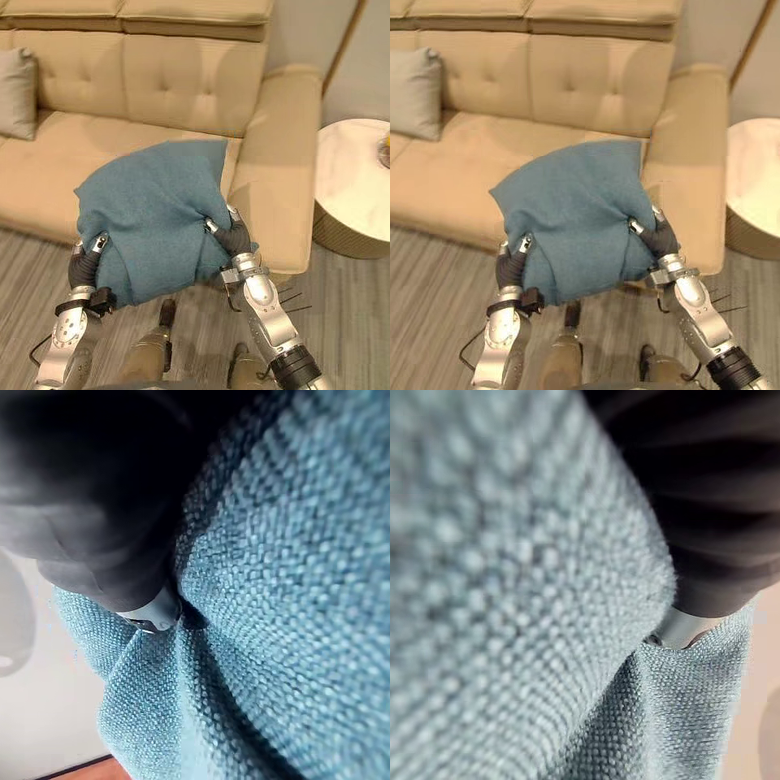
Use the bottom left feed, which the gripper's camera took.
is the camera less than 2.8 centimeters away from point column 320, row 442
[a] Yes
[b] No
[b]
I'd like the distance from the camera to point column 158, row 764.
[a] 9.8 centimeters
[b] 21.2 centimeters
[a]
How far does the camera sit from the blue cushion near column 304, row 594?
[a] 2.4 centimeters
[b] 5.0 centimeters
[b]
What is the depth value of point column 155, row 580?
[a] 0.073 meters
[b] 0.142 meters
[a]
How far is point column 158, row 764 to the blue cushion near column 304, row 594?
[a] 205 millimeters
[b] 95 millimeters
[b]
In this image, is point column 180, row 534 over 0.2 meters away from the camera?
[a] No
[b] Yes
[a]
